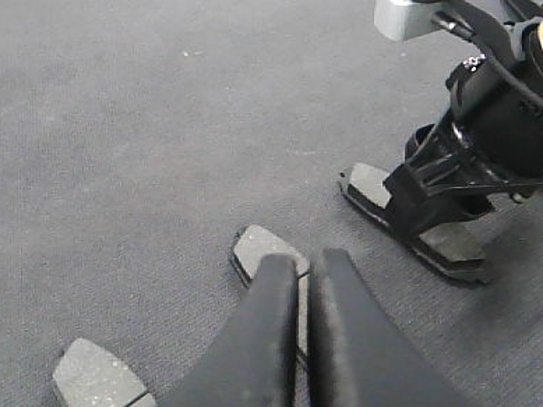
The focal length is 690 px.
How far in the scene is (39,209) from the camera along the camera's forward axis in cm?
45.0

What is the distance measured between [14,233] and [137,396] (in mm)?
148

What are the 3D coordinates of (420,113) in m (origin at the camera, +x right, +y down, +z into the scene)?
(0.111, -0.066, 0.498)

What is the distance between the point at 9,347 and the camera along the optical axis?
0.39 m

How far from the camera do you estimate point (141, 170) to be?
46.9 centimetres

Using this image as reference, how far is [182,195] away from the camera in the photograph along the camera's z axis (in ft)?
1.49

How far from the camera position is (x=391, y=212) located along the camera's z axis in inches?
16.00

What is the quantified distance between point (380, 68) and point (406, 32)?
0.688 ft

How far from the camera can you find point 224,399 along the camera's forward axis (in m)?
0.08

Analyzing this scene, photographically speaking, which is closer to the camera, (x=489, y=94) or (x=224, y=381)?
(x=224, y=381)

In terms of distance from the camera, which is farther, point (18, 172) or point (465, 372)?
point (18, 172)

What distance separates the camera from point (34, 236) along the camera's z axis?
0.44m

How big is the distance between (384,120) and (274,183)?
0.10 metres

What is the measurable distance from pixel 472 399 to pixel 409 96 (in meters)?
0.24

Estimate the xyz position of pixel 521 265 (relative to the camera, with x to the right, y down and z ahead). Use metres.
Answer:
(0.148, 0.037, 0.407)

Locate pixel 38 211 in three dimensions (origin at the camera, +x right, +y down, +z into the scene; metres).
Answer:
(-0.149, 0.004, 0.450)

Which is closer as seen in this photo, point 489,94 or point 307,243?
point 489,94

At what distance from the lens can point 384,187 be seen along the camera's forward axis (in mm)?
400

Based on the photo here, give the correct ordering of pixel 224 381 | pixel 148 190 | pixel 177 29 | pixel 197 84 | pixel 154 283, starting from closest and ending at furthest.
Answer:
1. pixel 224 381
2. pixel 154 283
3. pixel 148 190
4. pixel 197 84
5. pixel 177 29

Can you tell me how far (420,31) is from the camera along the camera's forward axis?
13.06 inches

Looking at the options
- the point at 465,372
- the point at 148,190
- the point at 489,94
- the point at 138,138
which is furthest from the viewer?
the point at 138,138

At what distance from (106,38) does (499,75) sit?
14.42 inches

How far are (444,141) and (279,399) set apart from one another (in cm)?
30.1
